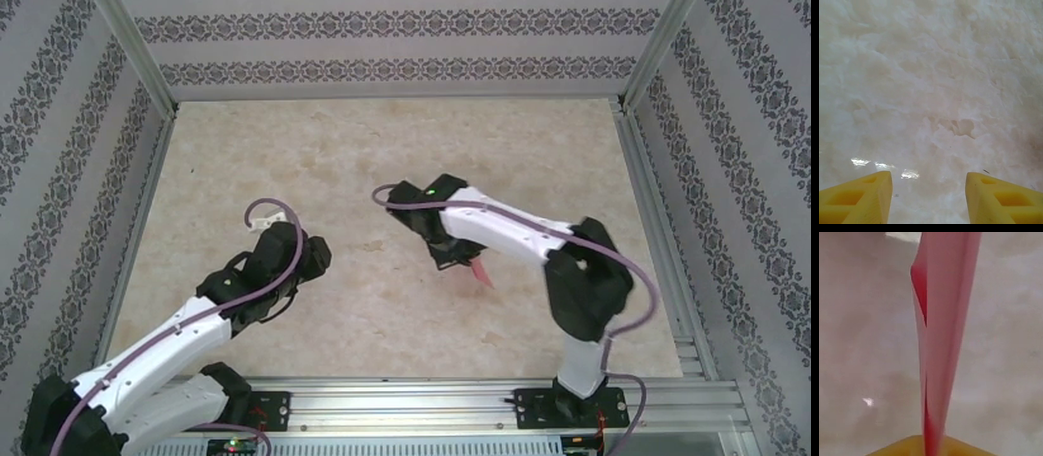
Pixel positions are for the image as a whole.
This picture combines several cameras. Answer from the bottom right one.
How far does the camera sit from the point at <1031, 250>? About 0.200 metres.
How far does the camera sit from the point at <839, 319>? About 0.169 metres.
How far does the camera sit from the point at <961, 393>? About 0.213 metres.
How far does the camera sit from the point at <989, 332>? About 0.207 metres.
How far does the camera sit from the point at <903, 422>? About 0.203 metres.
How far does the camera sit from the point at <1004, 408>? About 0.231 metres.
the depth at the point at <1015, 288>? About 0.204 metres.
